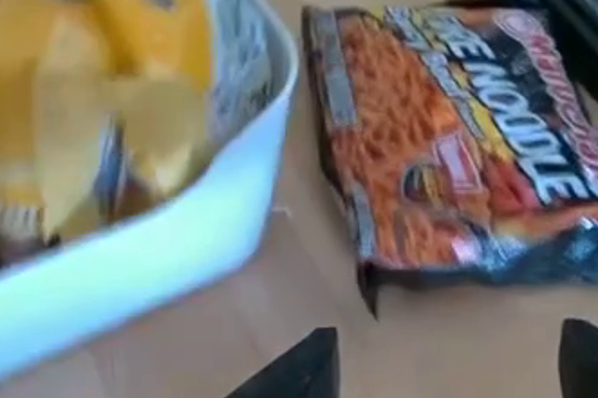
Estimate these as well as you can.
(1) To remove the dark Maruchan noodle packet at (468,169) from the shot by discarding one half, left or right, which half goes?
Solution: Right
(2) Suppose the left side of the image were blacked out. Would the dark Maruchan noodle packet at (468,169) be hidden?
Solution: No
